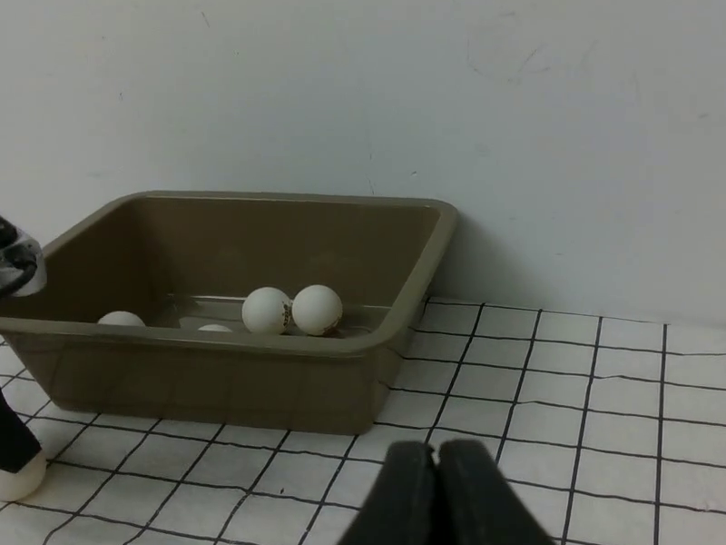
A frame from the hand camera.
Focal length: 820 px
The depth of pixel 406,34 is 60.6 cm.
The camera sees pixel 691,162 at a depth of 56.3 cm.
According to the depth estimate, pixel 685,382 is 55.6 cm from the camera.
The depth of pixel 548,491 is 47.8 cm.
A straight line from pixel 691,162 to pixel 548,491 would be 25.3 cm long.
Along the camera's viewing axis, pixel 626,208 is 59.9 cm out.
